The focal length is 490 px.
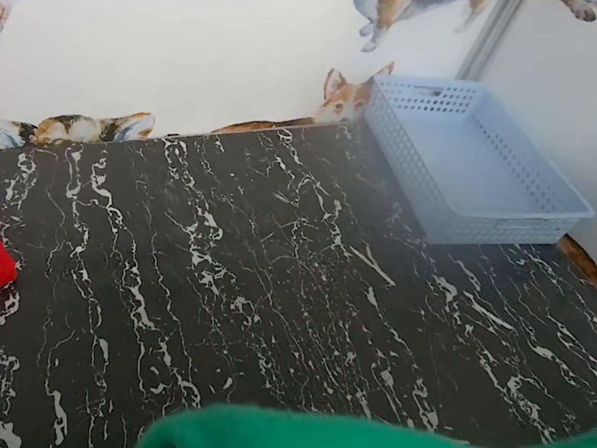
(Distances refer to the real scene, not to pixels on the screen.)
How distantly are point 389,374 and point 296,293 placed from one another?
0.15 meters

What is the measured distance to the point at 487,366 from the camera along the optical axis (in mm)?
713

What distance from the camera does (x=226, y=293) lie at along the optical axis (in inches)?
25.82

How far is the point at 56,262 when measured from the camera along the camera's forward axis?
23.73 inches

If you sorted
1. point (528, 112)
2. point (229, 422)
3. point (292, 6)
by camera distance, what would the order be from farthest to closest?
point (528, 112) > point (292, 6) > point (229, 422)

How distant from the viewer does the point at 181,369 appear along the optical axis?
22.59 inches

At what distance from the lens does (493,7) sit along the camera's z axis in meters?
0.97

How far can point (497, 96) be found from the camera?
40.65 inches

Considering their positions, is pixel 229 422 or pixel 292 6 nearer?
pixel 229 422

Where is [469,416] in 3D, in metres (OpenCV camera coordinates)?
(0.195, 0.211, 0.659)

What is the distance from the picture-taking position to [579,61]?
0.90 m

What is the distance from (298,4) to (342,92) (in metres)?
0.22

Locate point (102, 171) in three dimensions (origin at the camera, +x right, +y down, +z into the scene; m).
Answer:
(-0.306, -0.076, 0.718)

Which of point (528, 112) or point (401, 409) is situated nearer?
point (401, 409)

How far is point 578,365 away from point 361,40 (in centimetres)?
55.9

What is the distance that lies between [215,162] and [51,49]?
299 mm

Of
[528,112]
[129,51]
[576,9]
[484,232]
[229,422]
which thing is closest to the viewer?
[229,422]

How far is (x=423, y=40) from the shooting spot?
954 millimetres

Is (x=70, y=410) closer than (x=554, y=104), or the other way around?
(x=70, y=410)

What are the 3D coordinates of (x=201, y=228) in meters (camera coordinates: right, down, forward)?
(-0.147, 0.004, 0.709)

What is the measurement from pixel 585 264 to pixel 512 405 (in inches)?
14.28

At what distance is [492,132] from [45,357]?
880mm

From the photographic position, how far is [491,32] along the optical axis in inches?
39.16
